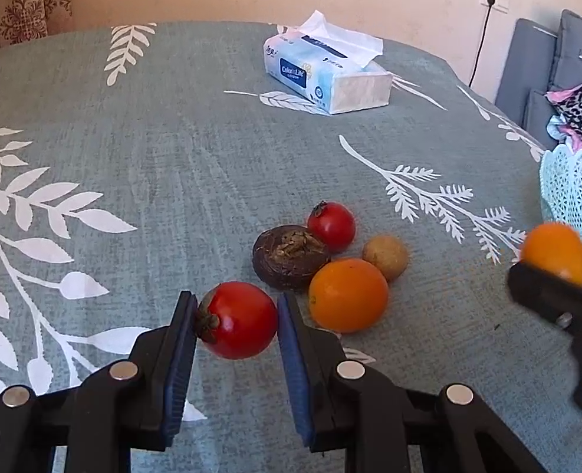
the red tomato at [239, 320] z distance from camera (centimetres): 11.0
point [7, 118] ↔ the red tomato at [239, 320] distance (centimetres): 33.3
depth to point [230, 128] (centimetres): 29.6
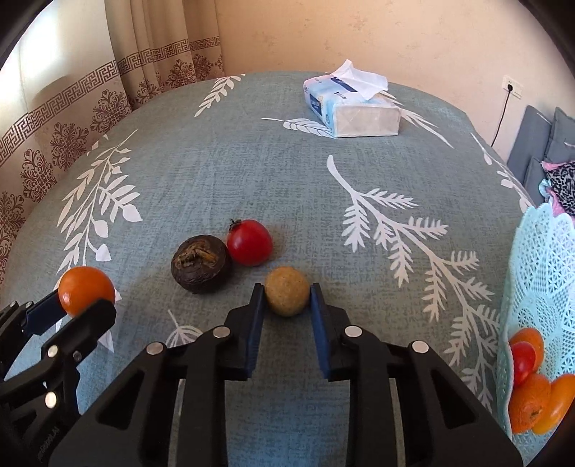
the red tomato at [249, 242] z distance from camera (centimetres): 13.2
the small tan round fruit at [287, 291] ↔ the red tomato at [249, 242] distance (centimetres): 3.9
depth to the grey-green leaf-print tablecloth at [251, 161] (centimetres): 21.3
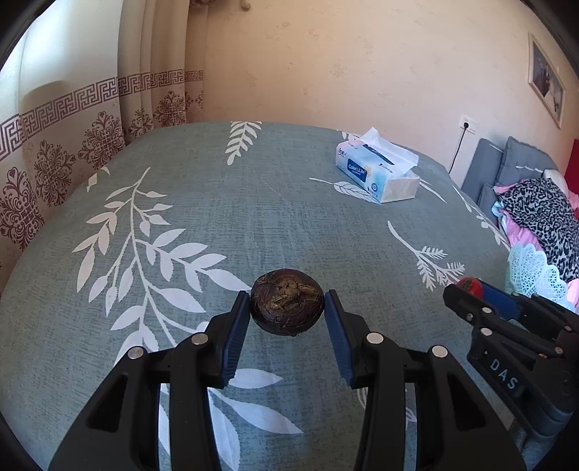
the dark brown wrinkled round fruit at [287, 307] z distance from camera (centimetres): 11.1
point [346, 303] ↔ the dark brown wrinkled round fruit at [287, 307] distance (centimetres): 9.1
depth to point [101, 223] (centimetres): 20.1
